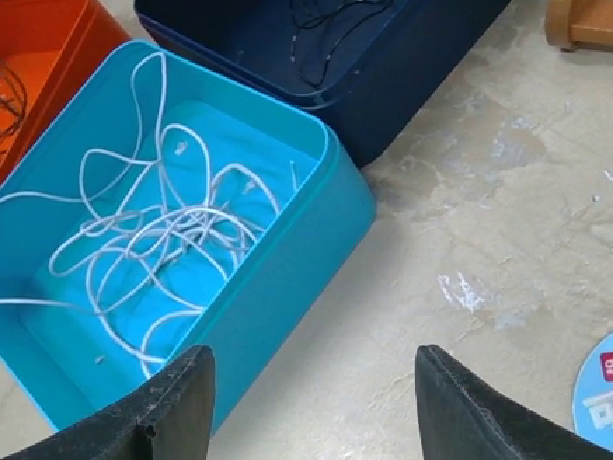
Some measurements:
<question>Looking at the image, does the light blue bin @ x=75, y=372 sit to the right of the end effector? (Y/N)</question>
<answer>N</answer>
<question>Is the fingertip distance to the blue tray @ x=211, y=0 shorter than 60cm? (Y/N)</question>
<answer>Y</answer>
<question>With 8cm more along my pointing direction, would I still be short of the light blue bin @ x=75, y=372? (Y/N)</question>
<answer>Y</answer>
